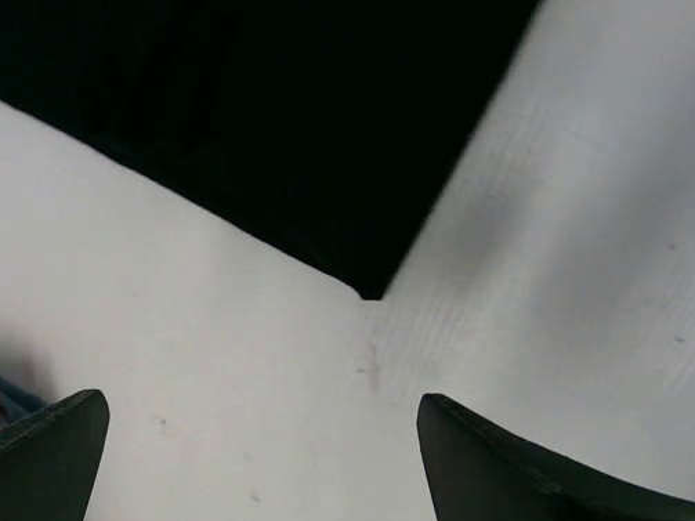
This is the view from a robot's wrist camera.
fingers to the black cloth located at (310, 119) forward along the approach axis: 17.6 cm
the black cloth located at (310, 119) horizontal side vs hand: Right
